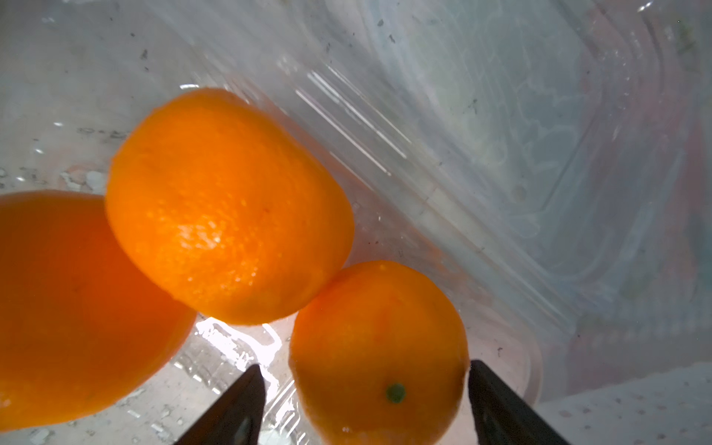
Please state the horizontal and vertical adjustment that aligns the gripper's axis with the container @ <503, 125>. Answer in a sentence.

Go 3.2 inches right and 2.9 inches up.

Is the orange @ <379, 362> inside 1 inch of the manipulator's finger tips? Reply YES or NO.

YES

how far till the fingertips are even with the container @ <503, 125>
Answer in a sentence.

That'd be 3.6 inches.

